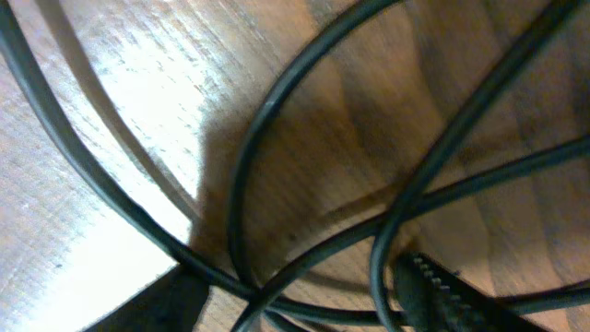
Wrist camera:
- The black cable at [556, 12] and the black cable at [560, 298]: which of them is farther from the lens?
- The black cable at [560, 298].
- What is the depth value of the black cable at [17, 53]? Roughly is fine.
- 65 mm.
